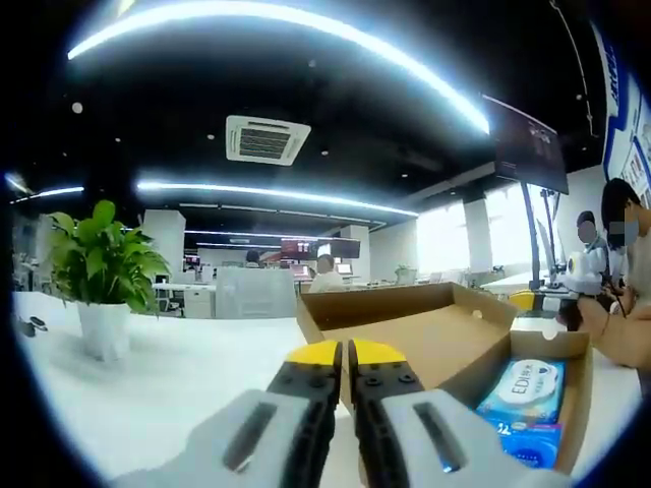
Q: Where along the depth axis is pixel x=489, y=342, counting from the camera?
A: 21.9 centimetres
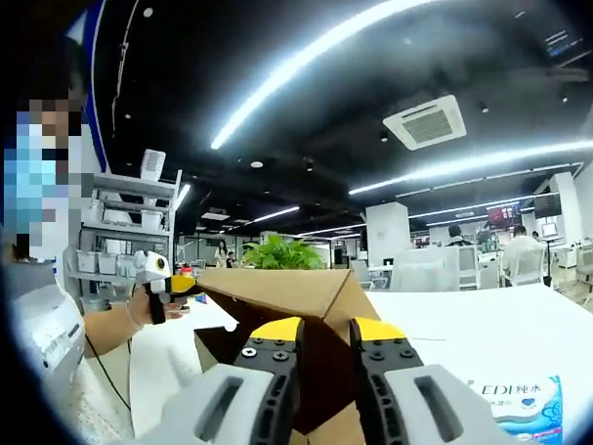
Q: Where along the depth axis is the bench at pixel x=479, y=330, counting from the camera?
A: 29.8 centimetres
